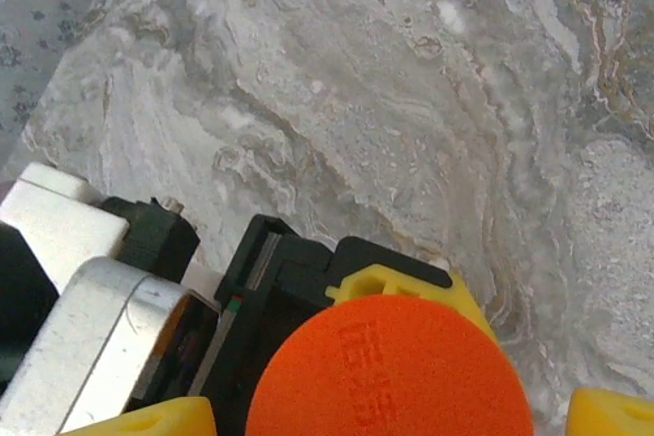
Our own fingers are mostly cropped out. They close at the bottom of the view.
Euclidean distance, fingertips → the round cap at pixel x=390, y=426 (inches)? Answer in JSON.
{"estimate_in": 0.3}
